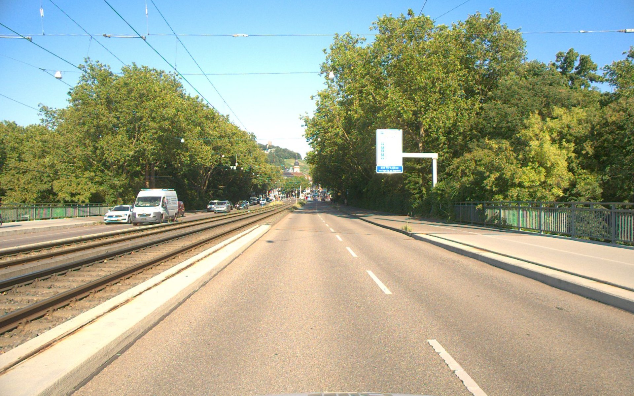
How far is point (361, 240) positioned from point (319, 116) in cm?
4341

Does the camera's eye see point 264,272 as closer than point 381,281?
No

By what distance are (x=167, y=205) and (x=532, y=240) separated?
27960 mm

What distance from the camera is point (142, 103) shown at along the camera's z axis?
55849mm

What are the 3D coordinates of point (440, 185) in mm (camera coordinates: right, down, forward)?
(8266, -626, 37339)

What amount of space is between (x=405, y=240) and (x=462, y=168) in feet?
36.9

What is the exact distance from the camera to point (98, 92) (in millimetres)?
56266

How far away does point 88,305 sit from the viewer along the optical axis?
7.35m

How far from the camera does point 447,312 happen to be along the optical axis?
24.5ft

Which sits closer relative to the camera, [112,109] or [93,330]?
[93,330]

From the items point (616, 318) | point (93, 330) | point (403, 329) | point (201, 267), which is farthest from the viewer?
point (201, 267)

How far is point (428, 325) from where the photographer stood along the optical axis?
21.8 feet

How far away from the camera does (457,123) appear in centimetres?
3930

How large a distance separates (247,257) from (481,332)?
921cm

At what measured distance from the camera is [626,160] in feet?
76.1

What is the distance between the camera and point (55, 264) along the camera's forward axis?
11569 mm

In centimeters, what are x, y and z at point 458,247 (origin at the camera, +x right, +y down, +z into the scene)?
(418, 155, 1632)

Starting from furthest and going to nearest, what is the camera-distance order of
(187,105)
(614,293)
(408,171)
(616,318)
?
(187,105) > (408,171) > (614,293) > (616,318)

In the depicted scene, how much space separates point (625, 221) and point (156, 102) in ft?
161

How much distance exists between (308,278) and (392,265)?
2935mm

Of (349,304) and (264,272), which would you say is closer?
(349,304)

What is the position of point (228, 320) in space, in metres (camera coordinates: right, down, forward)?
(-1.22, 1.56, 6.92)

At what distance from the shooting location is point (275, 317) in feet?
22.8
